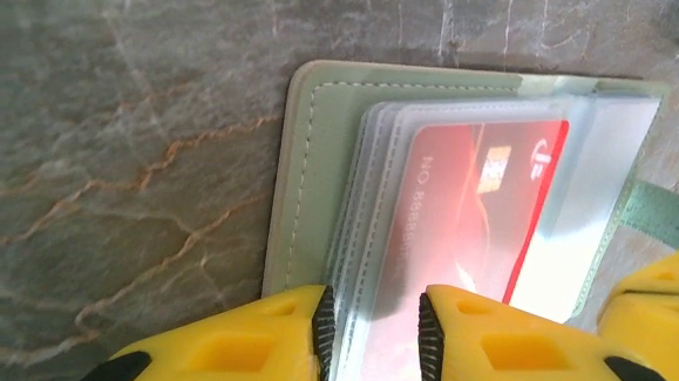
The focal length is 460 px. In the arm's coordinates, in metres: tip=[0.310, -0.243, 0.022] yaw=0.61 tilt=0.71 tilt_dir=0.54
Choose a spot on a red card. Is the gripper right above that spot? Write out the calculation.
Red card: at (469, 205)
Where the gripper would land: (373, 303)
Offset right in the image: about 0.028 m
Offset up in the image: about 0.012 m
Image right, in the arm's axes = (cos(yaw), sin(yaw)) = (cos(0.61), sin(0.61)) = (0.820, 0.573)
Image up, in the arm's axes = (-sin(yaw), cos(yaw)) = (-0.573, 0.820)
Move = offset right * image right + offset up * image up = 0.028 * (0.820, 0.573) + 0.012 * (-0.573, 0.820) = (0.016, 0.026) m
Goal = tip + move = (0.310, -0.243) + (0.016, 0.026) = (0.326, -0.217) m
Length of the move = sqrt(0.016^2 + 0.026^2) = 0.031 m
Lined up (within 0.02 m)? 0.031 >= 0.02, so no
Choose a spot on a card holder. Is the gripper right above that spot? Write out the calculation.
Card holder: at (307, 157)
Where the gripper would land: (373, 303)
Offset right in the image: about -0.007 m
Offset up in the image: about 0.034 m
Image right, in the arm's axes = (cos(yaw), sin(yaw)) = (cos(0.61), sin(0.61)) = (0.820, 0.573)
Image up, in the arm's axes = (-sin(yaw), cos(yaw)) = (-0.573, 0.820)
Move = offset right * image right + offset up * image up = -0.007 * (0.820, 0.573) + 0.034 * (-0.573, 0.820) = (-0.025, 0.024) m
Goal = tip + move = (0.310, -0.243) + (-0.025, 0.024) = (0.285, -0.219) m
Length of the move = sqrt((-0.025)^2 + 0.024^2) = 0.035 m
Lined up (within 0.02 m)? 0.035 >= 0.02, so no
